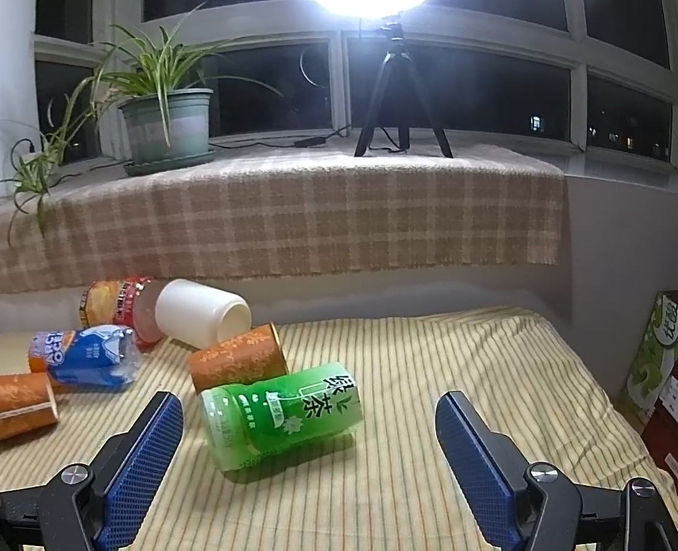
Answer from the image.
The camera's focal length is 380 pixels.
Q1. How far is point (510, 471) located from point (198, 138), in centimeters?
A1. 56cm

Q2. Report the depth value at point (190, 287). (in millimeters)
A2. 407mm

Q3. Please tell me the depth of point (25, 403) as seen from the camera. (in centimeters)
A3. 25cm

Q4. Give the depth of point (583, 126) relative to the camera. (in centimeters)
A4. 112cm

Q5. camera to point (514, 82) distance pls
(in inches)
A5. 43in

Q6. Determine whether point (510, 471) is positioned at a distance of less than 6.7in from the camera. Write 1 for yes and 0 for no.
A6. 1

